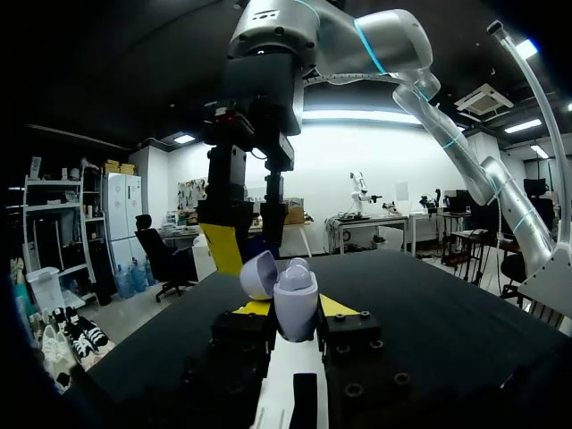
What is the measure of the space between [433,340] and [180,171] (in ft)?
13.746

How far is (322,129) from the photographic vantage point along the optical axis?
3.085 meters

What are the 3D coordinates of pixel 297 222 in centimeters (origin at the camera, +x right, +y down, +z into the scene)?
(-2.7, -2.8, 255.6)

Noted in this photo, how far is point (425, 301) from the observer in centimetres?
28.1

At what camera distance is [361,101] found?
2668mm

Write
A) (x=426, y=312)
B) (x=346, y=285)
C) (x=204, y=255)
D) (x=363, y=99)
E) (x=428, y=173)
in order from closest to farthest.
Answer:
(x=426, y=312)
(x=346, y=285)
(x=204, y=255)
(x=363, y=99)
(x=428, y=173)

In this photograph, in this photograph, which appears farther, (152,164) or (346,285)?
(152,164)

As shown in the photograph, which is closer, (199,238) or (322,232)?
(199,238)

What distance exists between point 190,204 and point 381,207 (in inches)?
134.86

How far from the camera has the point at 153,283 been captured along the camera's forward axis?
224.5 centimetres

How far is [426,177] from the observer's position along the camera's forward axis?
3.016 meters

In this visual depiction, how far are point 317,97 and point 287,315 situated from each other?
3430 millimetres

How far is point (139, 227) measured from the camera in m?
1.490

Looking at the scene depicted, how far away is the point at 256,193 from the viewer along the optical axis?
3108mm

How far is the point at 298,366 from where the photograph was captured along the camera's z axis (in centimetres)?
17.8

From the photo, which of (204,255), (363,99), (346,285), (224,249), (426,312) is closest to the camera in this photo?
(224,249)

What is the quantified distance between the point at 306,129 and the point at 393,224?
220.9 centimetres

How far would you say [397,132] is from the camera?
302.8 centimetres

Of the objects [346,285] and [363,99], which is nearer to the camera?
[346,285]

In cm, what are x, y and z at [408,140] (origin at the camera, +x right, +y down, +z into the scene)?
(217.9, -167.6, 301.8)

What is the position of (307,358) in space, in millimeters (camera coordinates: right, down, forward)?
(10, 167, 193)

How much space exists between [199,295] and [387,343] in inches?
16.94

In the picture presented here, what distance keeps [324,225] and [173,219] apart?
9.418 feet
